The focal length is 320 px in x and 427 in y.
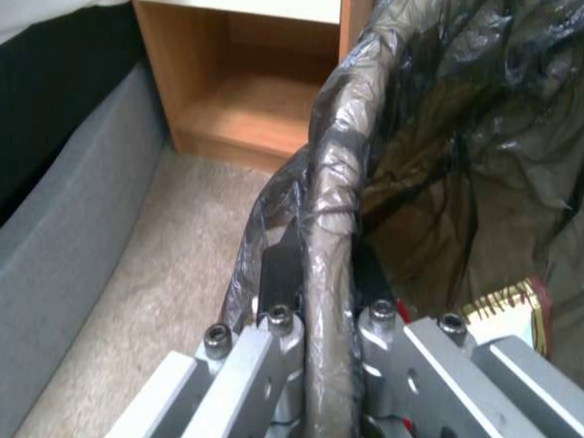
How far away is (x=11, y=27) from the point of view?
1.279 feet

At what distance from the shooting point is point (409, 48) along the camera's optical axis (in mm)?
146

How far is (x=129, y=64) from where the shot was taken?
0.60m

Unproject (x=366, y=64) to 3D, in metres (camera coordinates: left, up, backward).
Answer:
(-0.031, 0.048, -0.133)

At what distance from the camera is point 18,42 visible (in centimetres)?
41.7

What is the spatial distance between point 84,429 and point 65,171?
12.21 inches

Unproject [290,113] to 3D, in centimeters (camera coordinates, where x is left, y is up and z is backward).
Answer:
(0.4, 18.0, -73.5)

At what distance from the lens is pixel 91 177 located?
0.54m

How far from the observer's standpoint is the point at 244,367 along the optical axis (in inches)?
3.16

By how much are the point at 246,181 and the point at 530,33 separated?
604mm

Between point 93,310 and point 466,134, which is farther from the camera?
point 93,310

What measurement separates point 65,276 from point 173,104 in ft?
1.12

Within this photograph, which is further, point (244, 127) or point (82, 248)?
point (244, 127)

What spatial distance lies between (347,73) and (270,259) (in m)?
0.06

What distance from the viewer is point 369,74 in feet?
0.43

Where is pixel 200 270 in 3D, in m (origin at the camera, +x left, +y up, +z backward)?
(0.181, -0.077, -0.631)

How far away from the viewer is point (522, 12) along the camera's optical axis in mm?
169

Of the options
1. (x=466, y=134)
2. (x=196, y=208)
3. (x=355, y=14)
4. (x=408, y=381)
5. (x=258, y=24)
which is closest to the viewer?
(x=408, y=381)

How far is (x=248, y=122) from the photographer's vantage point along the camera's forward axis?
72.4 centimetres

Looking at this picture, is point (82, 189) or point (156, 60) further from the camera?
point (156, 60)

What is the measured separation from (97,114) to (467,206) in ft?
1.92

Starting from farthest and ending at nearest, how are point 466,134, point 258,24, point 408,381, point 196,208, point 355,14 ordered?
point 258,24
point 196,208
point 355,14
point 466,134
point 408,381

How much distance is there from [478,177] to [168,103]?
0.64 meters
